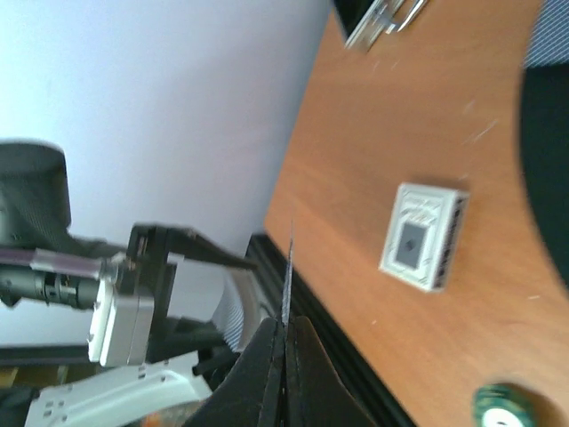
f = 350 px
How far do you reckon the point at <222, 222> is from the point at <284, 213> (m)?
0.16 m

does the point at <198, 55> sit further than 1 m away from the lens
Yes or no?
No

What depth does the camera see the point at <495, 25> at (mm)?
298 mm

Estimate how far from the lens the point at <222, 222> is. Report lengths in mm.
694 mm

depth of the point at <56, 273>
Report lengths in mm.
258 mm

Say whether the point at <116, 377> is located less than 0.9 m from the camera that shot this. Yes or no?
Yes

